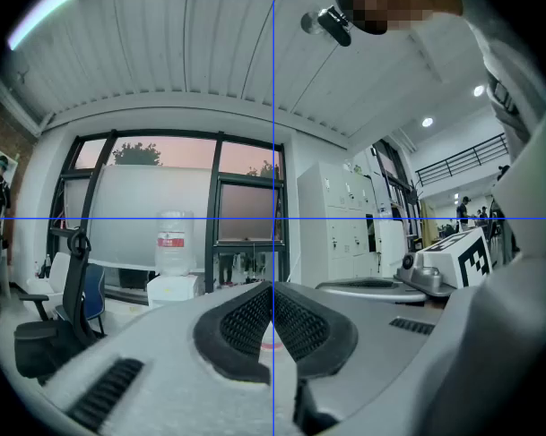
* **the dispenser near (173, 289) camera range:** 2 feet.
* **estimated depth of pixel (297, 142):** 6 feet.
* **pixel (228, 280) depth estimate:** 5 feet.
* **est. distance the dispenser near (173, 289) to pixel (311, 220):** 4 feet.
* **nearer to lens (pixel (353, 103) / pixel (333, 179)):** Pixel (333, 179).
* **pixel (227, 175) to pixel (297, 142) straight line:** 4 feet.
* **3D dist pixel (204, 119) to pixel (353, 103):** 7 feet.
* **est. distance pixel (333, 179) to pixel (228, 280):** 5 feet.
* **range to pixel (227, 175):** 5 feet.
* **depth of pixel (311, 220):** 4 feet.
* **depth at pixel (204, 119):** 5 feet.
